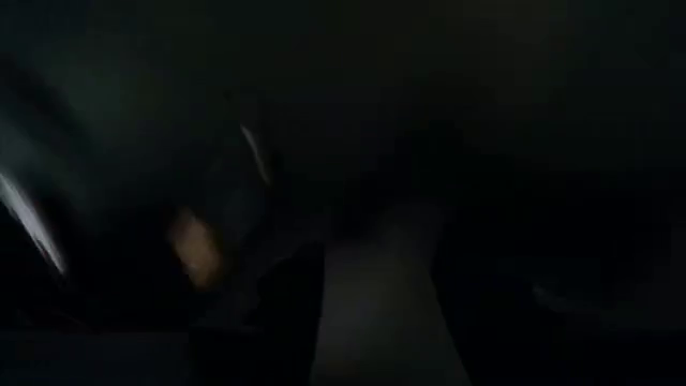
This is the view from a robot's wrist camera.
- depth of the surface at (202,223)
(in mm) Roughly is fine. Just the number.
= 135
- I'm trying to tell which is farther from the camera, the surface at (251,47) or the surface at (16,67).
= surface at (16,67)
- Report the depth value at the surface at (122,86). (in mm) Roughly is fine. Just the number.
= 132
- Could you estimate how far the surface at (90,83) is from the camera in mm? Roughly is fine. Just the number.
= 134
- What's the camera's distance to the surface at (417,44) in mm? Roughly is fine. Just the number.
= 106
